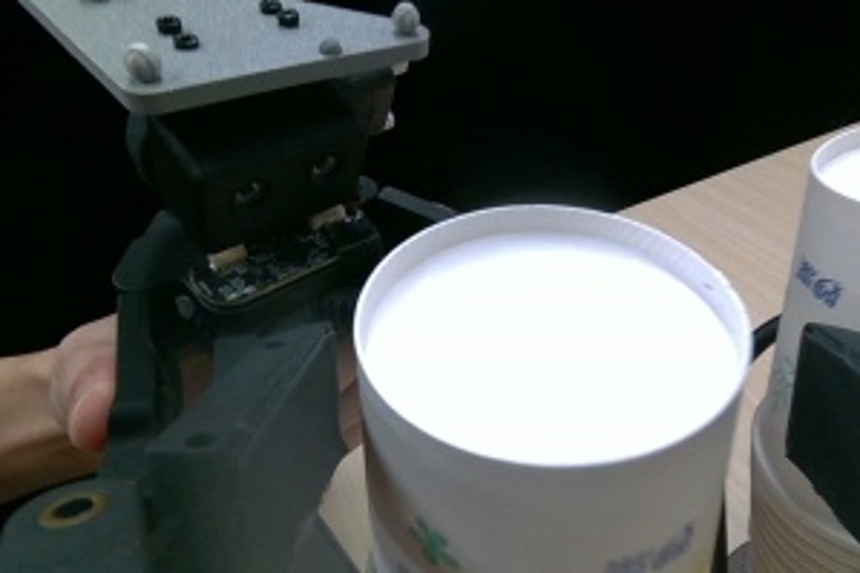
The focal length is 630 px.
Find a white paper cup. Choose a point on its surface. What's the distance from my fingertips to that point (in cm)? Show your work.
Where the fingertips would meet: pixel (557, 355), depth: about 11.2 cm
White paper cup: pixel (553, 329), depth: about 7.1 cm
Forward = object depth - fingertip depth = 7.1 - 11.2 = -4.1 cm
Right of the fingertips: about -0.4 cm
Down from the fingertips: about -0.5 cm
Distance = sqrt(forward^2 + right^2 + down^2) = sqrt((-4.1)^2 + (-0.4)^2 + (-0.5)^2) = 4.1 cm
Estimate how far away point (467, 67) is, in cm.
77.1
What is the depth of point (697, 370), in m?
0.067
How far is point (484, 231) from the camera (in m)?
0.084
